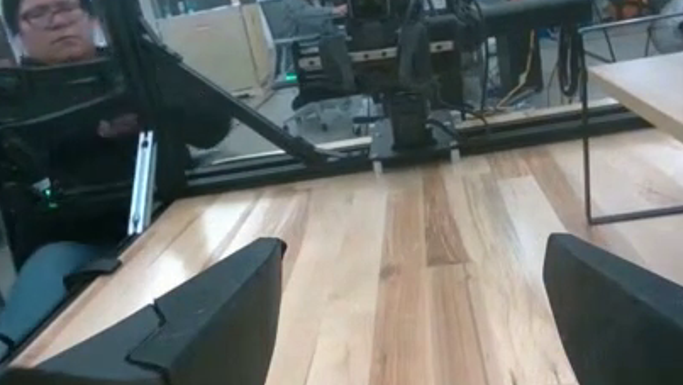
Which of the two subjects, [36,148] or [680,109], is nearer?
[680,109]

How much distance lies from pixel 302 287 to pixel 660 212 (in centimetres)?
33.8

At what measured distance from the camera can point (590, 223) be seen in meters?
0.509

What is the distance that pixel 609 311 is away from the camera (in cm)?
8.3

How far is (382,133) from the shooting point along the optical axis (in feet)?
2.704

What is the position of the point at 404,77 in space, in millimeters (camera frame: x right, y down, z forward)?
(67, -124, 582)

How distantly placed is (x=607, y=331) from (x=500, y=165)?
62.8cm

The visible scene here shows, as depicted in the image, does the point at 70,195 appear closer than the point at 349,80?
No

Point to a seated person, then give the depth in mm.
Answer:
(73, 150), 838 mm

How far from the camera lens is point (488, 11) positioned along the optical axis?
1232 mm

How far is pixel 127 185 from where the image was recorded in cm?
84.4

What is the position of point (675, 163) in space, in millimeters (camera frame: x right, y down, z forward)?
(369, -32, 589)

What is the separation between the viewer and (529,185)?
615 millimetres

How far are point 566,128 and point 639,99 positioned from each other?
0.399 metres

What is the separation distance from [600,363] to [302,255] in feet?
1.610

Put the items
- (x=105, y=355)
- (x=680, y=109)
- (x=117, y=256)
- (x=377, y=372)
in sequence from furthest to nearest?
1. (x=117, y=256)
2. (x=377, y=372)
3. (x=680, y=109)
4. (x=105, y=355)

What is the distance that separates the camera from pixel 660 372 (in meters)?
0.072

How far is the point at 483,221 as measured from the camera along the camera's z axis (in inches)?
22.01
